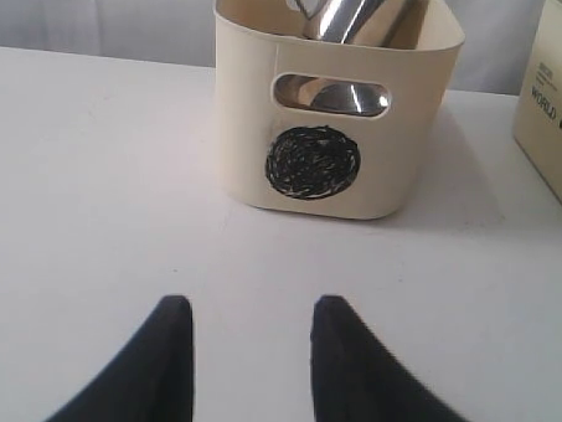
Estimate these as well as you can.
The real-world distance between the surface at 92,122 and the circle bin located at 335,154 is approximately 0.26 m.
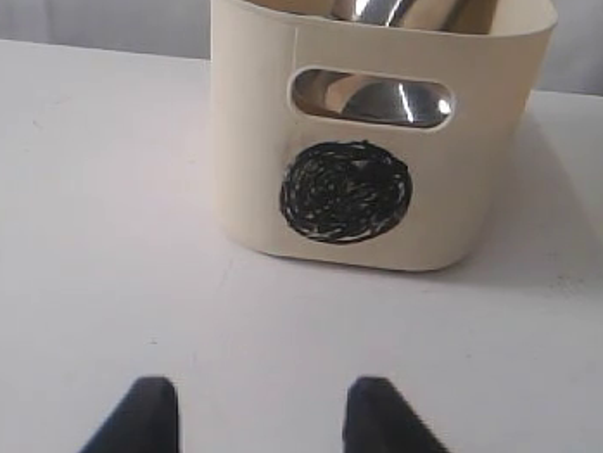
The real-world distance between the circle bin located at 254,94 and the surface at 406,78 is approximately 0.07 m.
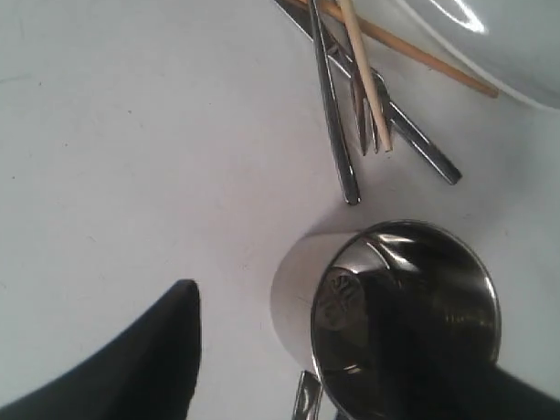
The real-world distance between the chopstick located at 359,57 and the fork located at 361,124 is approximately 0.04 m.
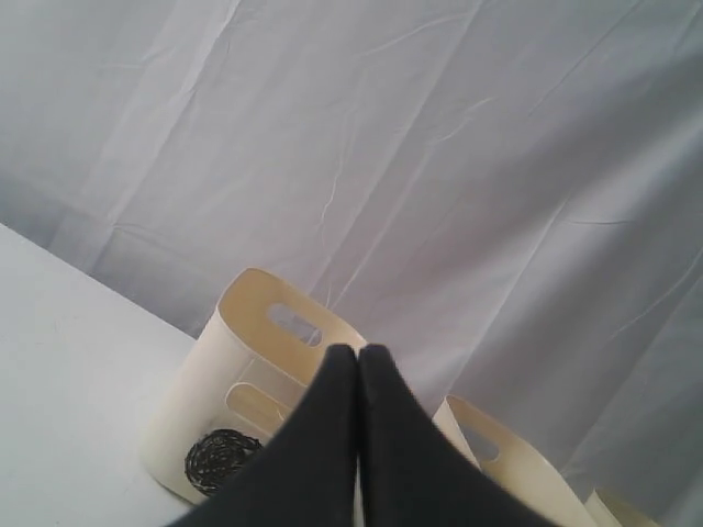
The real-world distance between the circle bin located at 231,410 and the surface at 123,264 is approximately 0.41 m.
